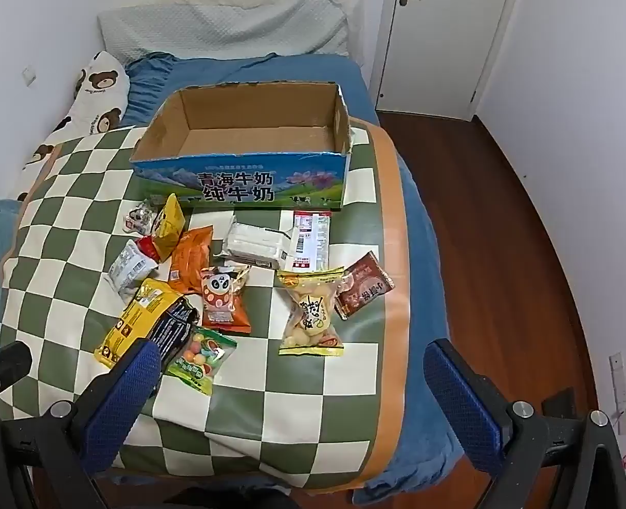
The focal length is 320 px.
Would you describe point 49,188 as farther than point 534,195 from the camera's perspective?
No

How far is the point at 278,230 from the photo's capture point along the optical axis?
17.78 inches

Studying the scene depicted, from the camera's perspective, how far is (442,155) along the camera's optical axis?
5.912 ft

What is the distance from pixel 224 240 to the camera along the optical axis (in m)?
0.445

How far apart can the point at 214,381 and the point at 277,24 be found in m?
1.724

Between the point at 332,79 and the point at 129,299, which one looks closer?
the point at 129,299

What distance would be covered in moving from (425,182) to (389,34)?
3.078ft

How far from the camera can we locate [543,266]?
55.52 inches

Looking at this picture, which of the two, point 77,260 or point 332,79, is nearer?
point 77,260

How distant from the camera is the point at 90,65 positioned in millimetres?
1098

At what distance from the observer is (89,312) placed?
1.247ft

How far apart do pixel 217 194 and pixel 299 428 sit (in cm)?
35.0

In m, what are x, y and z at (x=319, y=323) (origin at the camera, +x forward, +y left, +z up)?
(0.396, -0.009, -0.087)

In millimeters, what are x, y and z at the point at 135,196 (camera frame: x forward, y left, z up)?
(480, 302, 99)

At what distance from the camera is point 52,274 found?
395mm

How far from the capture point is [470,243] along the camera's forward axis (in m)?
1.440

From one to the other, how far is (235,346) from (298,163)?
0.838 feet

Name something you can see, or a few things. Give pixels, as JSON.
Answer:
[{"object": "open milk carton box", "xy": [242, 147]}]
